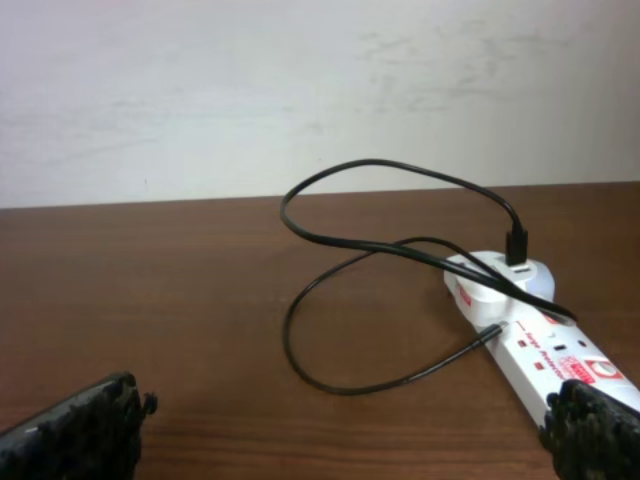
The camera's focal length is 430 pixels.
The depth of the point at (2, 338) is 42 cm.
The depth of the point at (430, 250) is 47 cm.
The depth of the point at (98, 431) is 8 cm.
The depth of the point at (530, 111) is 54 cm.
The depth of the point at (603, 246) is 44 cm.
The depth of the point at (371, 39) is 53 cm.
